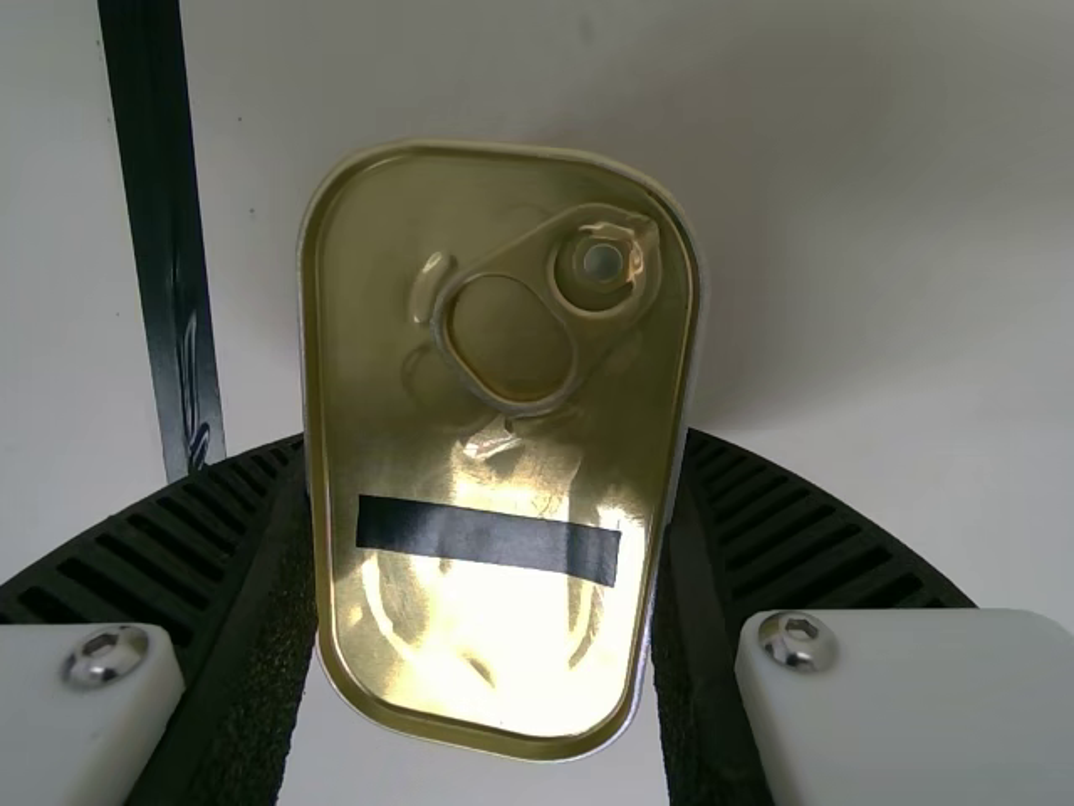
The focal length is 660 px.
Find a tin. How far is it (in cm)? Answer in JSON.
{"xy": [500, 293], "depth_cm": 9.2}
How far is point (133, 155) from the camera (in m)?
0.144
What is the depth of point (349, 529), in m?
0.110
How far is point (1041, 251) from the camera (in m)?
0.119
